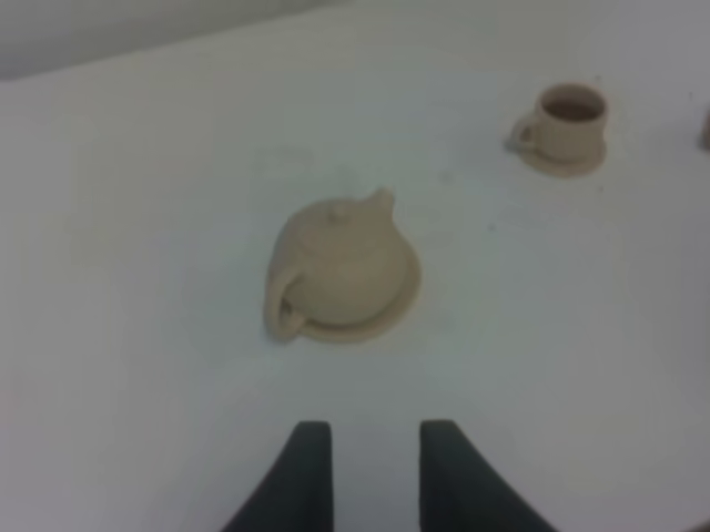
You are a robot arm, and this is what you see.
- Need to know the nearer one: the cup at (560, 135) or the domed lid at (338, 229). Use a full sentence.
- Of the cup at (560, 135) and the domed lid at (338, 229), the one in front from the camera's view is the domed lid.
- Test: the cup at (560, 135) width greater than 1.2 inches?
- Yes
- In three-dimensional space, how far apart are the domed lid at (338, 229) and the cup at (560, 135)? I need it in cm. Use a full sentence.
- The domed lid at (338, 229) and the cup at (560, 135) are 20.6 centimeters apart.
